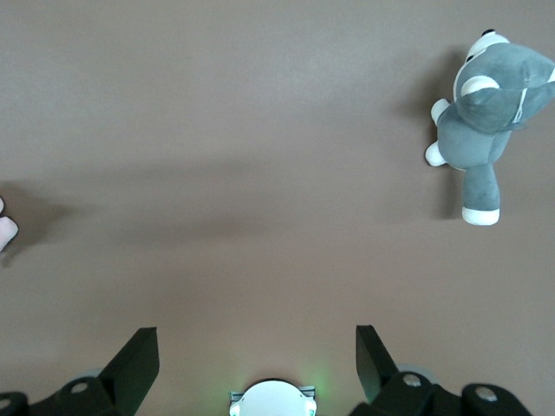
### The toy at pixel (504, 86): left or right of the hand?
right

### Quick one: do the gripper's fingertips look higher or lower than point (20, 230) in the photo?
lower

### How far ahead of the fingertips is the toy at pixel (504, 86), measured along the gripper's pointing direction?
roughly 271 mm

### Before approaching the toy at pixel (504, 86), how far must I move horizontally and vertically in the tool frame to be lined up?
right by 294 mm, then up by 183 mm

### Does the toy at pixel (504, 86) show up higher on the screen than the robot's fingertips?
yes

